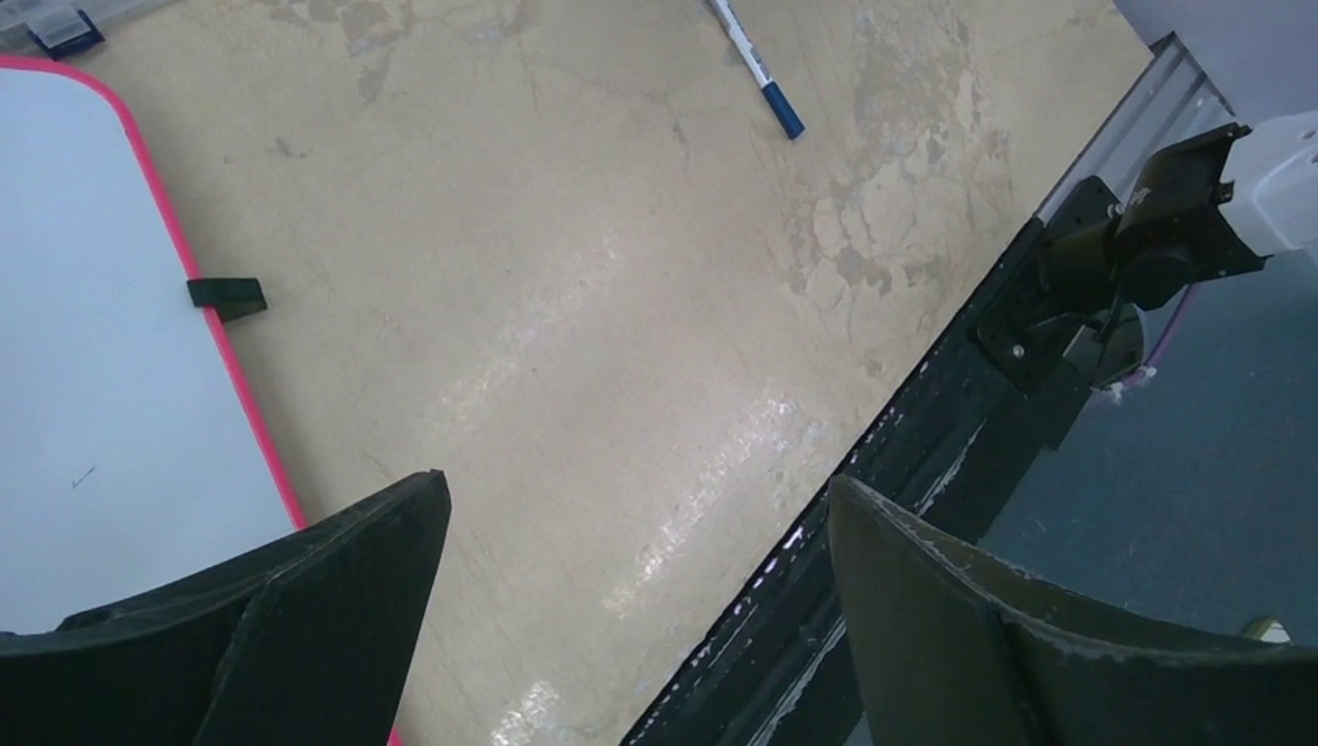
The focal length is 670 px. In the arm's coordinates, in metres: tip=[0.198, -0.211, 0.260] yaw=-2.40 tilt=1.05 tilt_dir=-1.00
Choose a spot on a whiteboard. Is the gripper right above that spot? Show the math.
Whiteboard: at (143, 482)
Where the gripper would land: (527, 498)
Offset right in the picture ≈ -0.167 m
Offset up in the picture ≈ 0.005 m
Picture right, in the arm's axes = (cos(yaw), sin(yaw)) = (cos(-2.40), sin(-2.40)) = (-0.737, -0.675)
Picture up, in the arm's axes = (-sin(yaw), cos(yaw)) = (0.675, -0.737)
Move = offset right × picture right + offset up × picture up = -0.167 × (-0.737, -0.675) + 0.005 × (0.675, -0.737) = (0.126, 0.109) m
New position = tip + move = (0.198, -0.211) + (0.126, 0.109) = (0.324, -0.102) m
Distance to move = √(0.126² + 0.109²) = 0.167 m
Lined up (within 0.02 m)? 0.167 ≥ 0.02, so no
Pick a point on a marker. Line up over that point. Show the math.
Marker: at (788, 120)
Where the gripper would land: (527, 498)
Offset right in the picture ≈ 0.167 m
Offset up in the picture ≈ 0.261 m
Picture right, in the arm's axes = (cos(yaw), sin(yaw)) = (cos(-2.40), sin(-2.40)) = (-0.737, -0.675)
Picture up, in the arm's axes = (-sin(yaw), cos(yaw)) = (0.675, -0.737)
Move = offset right × picture right + offset up × picture up = 0.167 × (-0.737, -0.675) + 0.261 × (0.675, -0.737) = (0.053, -0.305) m
New position = tip + move = (0.198, -0.211) + (0.053, -0.305) = (0.251, -0.516) m
Distance to move = √(0.053² + (-0.305)²) = 0.310 m
Lined up to begin with (within 0.02 m)? 0.310 ≥ 0.02, so no
